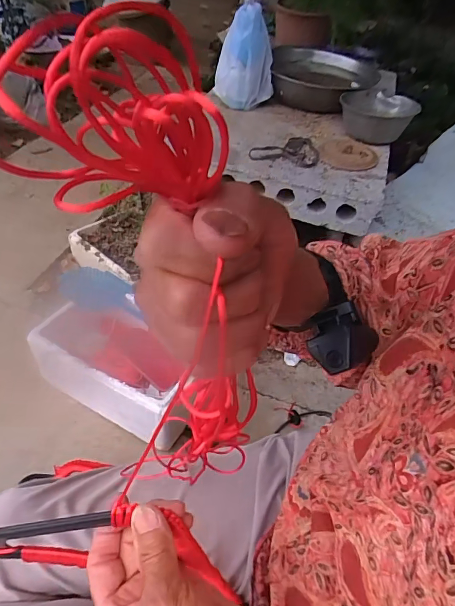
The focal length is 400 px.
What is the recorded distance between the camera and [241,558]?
1.292 ft

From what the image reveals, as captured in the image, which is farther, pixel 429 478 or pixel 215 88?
pixel 215 88

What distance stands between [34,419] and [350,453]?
0.75 metres

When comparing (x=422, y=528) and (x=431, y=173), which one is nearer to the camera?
(x=422, y=528)

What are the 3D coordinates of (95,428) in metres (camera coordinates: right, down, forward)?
(-0.274, 0.262, 0.843)

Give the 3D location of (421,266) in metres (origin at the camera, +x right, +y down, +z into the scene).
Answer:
(0.146, -0.027, 0.304)

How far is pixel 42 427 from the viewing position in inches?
33.43

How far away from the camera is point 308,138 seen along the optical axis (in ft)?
3.06

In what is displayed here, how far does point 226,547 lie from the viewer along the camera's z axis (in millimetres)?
397

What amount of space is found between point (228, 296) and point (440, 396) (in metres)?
0.18

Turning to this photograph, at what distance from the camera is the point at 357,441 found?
324 millimetres

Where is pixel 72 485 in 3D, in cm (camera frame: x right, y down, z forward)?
(-15.5, 18.3, 40.5)

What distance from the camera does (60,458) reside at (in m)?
0.79

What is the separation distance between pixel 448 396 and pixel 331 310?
92 mm

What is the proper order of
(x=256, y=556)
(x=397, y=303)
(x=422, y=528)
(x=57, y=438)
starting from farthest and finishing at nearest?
(x=57, y=438) > (x=256, y=556) > (x=397, y=303) > (x=422, y=528)

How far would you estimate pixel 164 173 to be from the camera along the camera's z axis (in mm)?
145

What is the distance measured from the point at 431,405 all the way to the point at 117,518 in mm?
217

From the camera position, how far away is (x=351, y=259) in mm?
351

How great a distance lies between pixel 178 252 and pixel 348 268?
22.1 centimetres

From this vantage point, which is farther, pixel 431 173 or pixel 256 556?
pixel 431 173

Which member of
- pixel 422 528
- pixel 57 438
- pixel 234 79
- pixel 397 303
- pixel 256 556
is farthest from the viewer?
pixel 234 79

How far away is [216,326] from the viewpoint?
0.529ft

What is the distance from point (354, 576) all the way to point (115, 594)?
16.6cm
